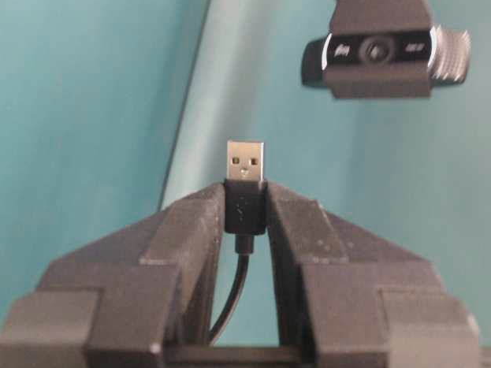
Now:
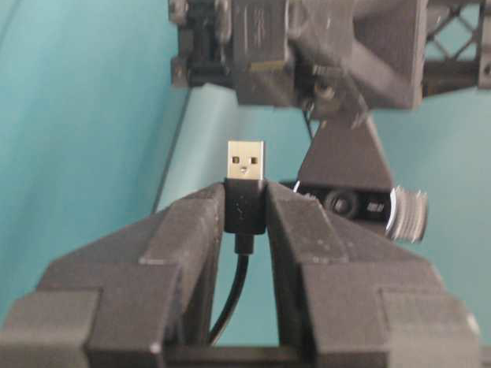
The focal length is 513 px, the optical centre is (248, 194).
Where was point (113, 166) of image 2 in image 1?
[125, 104]
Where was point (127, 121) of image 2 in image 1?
[134, 58]
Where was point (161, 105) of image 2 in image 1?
[169, 43]
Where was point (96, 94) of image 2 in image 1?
[99, 27]
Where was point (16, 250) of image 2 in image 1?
[32, 185]
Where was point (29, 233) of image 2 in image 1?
[44, 168]
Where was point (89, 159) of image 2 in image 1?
[98, 95]
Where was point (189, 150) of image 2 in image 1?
[202, 91]
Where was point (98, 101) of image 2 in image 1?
[101, 34]
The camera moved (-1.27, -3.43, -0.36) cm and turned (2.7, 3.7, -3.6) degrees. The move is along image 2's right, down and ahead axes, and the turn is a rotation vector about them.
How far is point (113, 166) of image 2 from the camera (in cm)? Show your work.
Match in image 1: (125, 104)
Lens distortion: small
Without the rotation = (125, 104) rotated by (-2.7, -3.7, 3.6) degrees = (96, 119)
Parallax in y = 119 - 166 = -47 px
Pixels from centre = 119 - 194 = -75 px
Depth = (focal length * move down - pixels from centre * move ahead) / parallax = (513 * (-3.43) - (-75) * (-0.36)) / (-47) = (-1759.59 - 27) / (-47) = -1786.59 / (-47) = 38.0 cm
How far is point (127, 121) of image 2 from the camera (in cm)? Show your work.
Match in image 1: (134, 58)
Lens distortion: small
Without the rotation = (134, 58) rotated by (-2.7, -3.7, 3.6) degrees = (108, 74)
Parallax in y = 74 - 121 = -47 px
Pixels from centre = 74 - 194 = -120 px
Depth = (focal length * move down - pixels from centre * move ahead) / parallax = (513 * (-3.43) - (-120) * (-0.36)) / (-47) = (-1759.59 - 43.2) / (-47) = -1802.79 / (-47) = 38.4 cm
